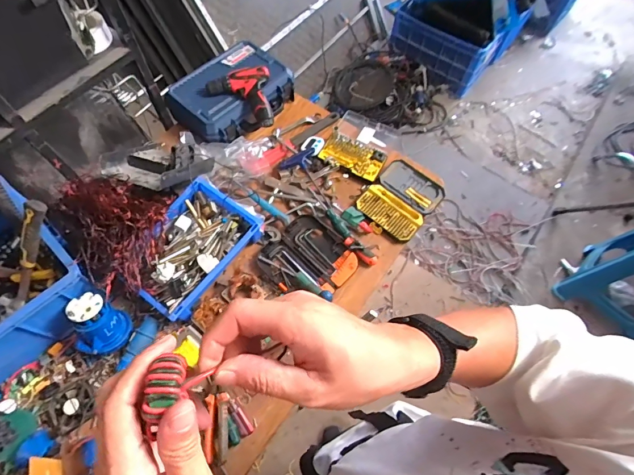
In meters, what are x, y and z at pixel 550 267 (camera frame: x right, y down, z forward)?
(1.370, 0.175, 2.109)

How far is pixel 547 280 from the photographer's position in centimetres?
185.1

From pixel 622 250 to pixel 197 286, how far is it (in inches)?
87.19

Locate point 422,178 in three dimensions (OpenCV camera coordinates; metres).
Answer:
(0.325, -0.181, 1.106)

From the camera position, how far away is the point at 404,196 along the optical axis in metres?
1.081

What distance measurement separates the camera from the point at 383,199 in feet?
3.474

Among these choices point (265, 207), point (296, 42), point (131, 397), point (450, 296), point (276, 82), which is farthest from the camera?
point (296, 42)

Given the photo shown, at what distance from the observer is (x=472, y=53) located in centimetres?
212.2

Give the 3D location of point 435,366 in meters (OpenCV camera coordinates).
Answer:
(0.085, 0.093, 0.258)

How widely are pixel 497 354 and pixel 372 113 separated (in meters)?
2.126

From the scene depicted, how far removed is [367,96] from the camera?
7.321 feet

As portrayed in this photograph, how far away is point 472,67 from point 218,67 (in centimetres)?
174.2

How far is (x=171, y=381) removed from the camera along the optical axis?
19.1cm

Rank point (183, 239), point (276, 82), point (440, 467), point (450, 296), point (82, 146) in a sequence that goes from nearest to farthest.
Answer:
point (440, 467), point (183, 239), point (276, 82), point (82, 146), point (450, 296)

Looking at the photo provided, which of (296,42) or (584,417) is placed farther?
(296,42)

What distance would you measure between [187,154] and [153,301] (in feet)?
1.329

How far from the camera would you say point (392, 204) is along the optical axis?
1.056 meters

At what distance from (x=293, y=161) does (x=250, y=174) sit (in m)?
0.132

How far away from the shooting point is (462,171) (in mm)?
2182

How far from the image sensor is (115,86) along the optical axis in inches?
52.65

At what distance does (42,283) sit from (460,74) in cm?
244.0

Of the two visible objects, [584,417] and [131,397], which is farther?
[584,417]

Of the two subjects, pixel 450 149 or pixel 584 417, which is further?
pixel 450 149
